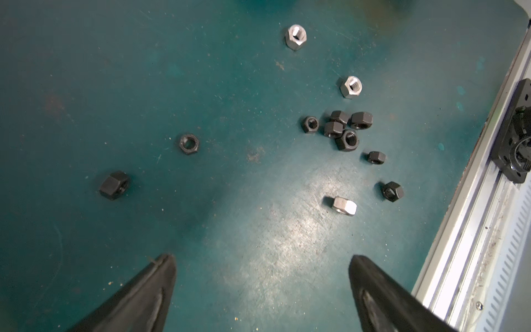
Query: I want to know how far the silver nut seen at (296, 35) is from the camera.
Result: ~23.6 cm
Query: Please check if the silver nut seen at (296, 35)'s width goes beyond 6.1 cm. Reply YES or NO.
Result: NO
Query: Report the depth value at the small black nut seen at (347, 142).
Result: ~23.4 cm
